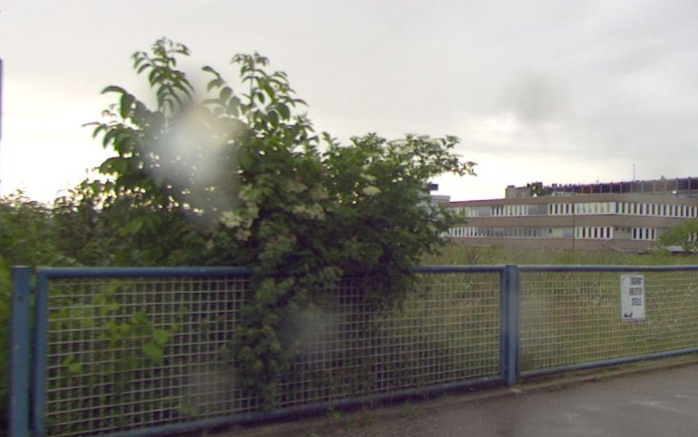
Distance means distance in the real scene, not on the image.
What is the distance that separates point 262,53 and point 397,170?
1.29 meters

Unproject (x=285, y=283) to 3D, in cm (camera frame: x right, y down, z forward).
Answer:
(-43, 43, 568)

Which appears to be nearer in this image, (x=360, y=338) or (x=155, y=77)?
(x=155, y=77)

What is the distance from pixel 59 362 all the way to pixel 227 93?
7.05 feet

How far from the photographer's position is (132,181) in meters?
5.80

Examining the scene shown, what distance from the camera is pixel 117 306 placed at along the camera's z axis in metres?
5.70

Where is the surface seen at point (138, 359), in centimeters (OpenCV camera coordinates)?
(-132, 85, 522)

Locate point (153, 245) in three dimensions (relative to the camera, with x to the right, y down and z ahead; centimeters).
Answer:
(-147, 20, 626)

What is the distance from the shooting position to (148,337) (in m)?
5.10

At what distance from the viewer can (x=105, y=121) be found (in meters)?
5.77

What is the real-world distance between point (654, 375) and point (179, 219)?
5.00m

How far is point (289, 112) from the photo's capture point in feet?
20.4

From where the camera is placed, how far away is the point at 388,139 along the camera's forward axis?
22.9 feet

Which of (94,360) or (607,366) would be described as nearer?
(94,360)

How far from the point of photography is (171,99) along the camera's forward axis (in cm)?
585

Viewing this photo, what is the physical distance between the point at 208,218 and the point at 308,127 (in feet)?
4.09

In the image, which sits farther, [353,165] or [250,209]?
[353,165]

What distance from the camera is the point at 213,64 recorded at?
19.3 feet

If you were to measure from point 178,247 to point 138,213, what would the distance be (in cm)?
82

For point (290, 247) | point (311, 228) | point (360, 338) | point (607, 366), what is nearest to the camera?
point (290, 247)

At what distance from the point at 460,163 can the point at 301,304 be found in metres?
2.23

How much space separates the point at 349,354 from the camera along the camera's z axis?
619 centimetres

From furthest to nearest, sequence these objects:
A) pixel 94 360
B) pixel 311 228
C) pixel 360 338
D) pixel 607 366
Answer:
pixel 607 366 > pixel 360 338 > pixel 311 228 > pixel 94 360
